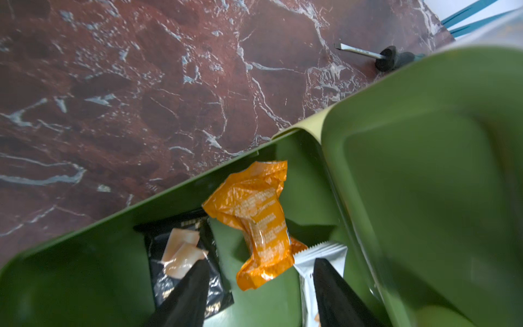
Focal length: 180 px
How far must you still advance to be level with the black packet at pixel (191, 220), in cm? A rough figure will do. 3
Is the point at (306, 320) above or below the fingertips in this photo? below
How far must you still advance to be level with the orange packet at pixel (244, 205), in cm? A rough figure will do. 4
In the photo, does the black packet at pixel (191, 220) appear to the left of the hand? yep
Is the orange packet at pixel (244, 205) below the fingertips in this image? nope
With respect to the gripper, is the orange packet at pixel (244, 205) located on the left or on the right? left
